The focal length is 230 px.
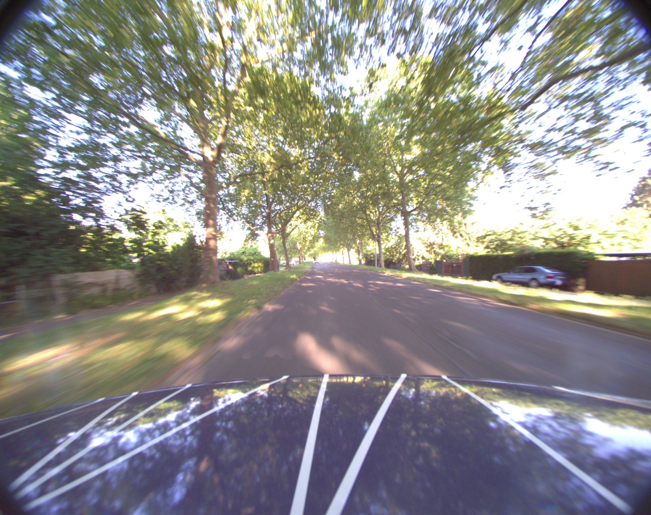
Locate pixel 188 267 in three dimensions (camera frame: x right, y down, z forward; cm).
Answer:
(-1013, 53, 1673)

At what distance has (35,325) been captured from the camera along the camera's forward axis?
27.0ft

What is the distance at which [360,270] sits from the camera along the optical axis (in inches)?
1163

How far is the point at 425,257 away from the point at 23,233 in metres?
42.6

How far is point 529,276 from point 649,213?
43881 millimetres

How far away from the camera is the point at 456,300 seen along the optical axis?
8626 mm

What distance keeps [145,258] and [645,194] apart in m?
65.8

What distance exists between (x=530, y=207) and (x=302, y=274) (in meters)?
17.0

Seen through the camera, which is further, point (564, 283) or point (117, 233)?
point (117, 233)

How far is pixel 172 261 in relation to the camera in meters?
14.3

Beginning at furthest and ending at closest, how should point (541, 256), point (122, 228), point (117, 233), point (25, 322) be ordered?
point (541, 256), point (117, 233), point (122, 228), point (25, 322)

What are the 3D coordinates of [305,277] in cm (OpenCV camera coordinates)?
(-182, 155, 1984)

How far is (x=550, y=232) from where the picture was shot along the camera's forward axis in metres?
17.7

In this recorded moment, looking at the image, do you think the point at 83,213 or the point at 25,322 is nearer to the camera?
the point at 25,322

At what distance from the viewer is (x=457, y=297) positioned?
9.18 meters

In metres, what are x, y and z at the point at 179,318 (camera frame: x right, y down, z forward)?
(-3.81, 1.53, 5.93)

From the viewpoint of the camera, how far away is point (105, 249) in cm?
1285

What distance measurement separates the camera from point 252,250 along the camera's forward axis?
56368 millimetres

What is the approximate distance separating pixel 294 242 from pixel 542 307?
58315 mm

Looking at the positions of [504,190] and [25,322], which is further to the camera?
[504,190]

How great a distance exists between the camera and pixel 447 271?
26.9 m

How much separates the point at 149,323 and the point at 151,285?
32.4 feet

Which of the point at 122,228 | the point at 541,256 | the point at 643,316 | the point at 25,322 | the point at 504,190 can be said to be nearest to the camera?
the point at 643,316
